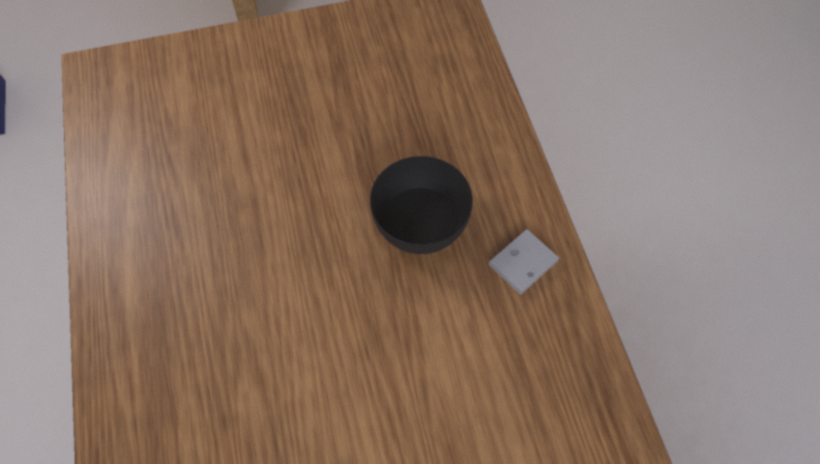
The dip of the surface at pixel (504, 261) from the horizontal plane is 0 deg.
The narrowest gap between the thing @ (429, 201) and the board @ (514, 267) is 5.7 centimeters.
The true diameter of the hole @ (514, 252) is 1.3 centimeters.
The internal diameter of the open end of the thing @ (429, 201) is 14.7 centimeters.
